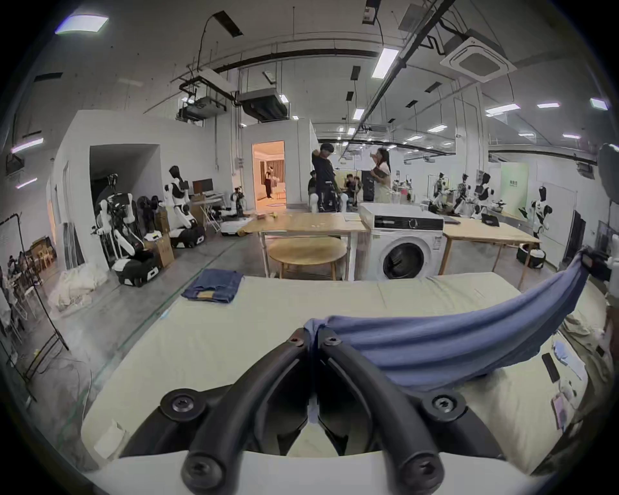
> Say the depth of pixel x=362, y=290.
A) 0.59 metres
B) 0.85 metres
B
> i need the depth for pixel x=205, y=284
A) 0.23 metres
B) 0.80 metres
C) 0.43 metres
B
> Which has the larger distance to the camera, pixel x=251, y=239 or pixel x=168, y=247?
A) pixel x=251, y=239
B) pixel x=168, y=247
A
